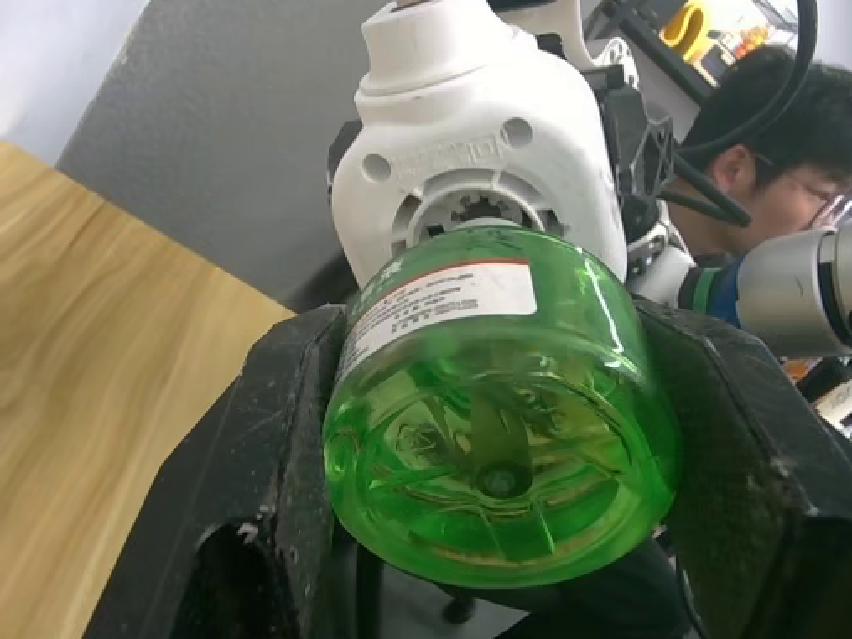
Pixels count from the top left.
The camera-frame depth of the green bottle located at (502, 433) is 7.6 cm.
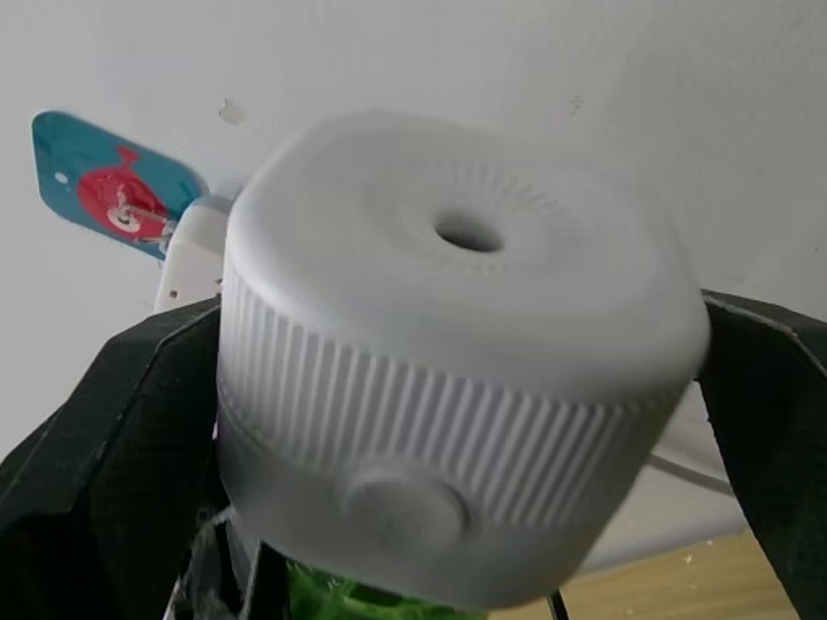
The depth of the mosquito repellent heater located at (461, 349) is 6.4 cm.
